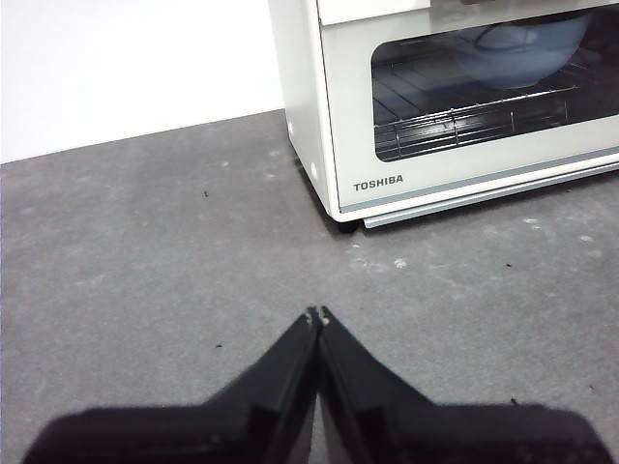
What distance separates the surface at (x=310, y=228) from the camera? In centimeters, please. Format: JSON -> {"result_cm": 40.9}
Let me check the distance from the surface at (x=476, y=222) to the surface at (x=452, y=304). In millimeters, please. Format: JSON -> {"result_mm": 110}
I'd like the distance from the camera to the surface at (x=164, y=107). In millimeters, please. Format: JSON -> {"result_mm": 687}
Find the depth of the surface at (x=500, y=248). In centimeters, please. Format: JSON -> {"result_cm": 34.9}
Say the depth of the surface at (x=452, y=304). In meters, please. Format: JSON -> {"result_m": 0.302}
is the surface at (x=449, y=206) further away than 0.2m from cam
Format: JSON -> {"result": true}
